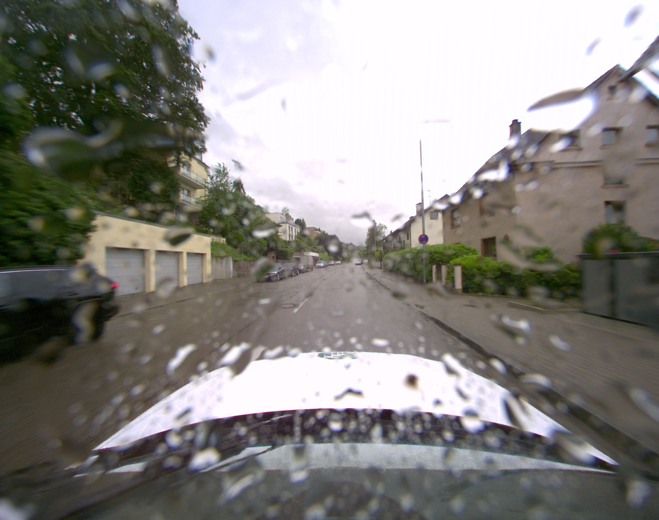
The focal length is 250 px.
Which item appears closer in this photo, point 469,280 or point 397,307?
point 397,307

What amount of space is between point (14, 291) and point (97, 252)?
24.8 ft

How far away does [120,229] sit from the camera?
11536 millimetres

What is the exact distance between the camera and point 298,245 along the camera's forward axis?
199ft

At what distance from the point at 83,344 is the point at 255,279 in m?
17.6

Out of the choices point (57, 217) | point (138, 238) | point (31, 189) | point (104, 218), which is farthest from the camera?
point (138, 238)

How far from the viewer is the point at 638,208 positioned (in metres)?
12.9

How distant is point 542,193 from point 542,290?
19.2ft

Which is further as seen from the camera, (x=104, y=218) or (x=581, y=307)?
(x=104, y=218)

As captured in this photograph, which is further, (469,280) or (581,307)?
(469,280)

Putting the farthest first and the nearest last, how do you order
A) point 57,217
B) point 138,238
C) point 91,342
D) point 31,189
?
point 138,238
point 57,217
point 31,189
point 91,342

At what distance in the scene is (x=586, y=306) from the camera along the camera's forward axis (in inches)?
223

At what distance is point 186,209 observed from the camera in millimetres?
32158

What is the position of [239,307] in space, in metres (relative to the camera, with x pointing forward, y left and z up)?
(8.50, 3.27, -1.67)

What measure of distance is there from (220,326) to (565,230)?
16.9m

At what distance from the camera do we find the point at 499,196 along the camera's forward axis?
14758 mm

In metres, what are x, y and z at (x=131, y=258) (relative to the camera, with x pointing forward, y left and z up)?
(12.49, 10.24, -0.01)

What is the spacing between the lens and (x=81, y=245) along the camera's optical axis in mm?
8926

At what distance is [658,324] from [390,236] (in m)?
55.4

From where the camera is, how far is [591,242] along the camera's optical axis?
11213 millimetres

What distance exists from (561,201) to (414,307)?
39.3 feet

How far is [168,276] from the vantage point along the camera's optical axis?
15.3m

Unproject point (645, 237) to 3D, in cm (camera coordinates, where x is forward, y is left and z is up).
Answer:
(1029, -1299, 86)
